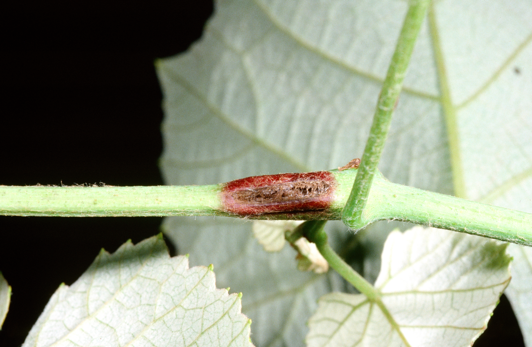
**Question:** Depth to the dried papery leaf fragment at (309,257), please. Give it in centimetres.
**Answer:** roughly 11.8 centimetres

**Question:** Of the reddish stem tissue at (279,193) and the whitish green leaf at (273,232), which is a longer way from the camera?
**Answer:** the whitish green leaf

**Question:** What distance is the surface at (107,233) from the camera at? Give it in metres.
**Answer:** roughly 0.153 metres

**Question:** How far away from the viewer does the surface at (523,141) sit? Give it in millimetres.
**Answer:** roughly 131 millimetres

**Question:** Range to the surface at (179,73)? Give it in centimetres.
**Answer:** roughly 14.9 centimetres

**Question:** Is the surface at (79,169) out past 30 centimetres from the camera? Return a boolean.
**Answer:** false

